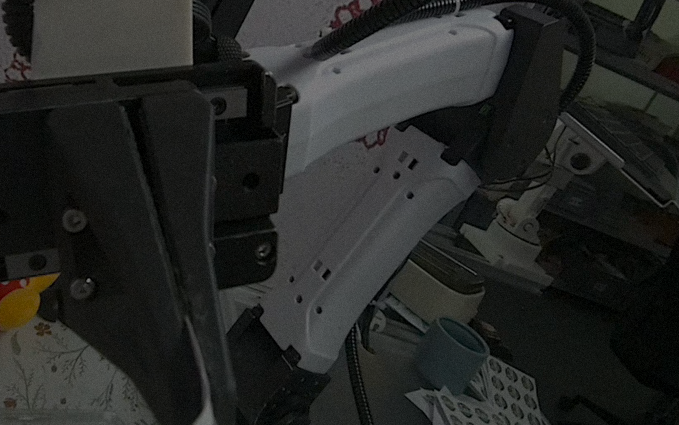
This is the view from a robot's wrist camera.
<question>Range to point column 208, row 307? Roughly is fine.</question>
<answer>4 inches</answer>
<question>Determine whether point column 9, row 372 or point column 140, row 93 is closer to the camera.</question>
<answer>point column 140, row 93</answer>
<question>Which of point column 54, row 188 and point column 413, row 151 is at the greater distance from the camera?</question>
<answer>point column 413, row 151</answer>
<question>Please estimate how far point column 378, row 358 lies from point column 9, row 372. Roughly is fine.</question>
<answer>20 inches</answer>
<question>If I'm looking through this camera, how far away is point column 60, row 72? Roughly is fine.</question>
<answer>6 inches</answer>
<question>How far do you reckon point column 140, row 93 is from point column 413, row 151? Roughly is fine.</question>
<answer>12 inches</answer>
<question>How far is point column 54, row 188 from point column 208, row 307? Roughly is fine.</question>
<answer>2 inches</answer>
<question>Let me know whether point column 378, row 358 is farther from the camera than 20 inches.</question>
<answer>yes</answer>
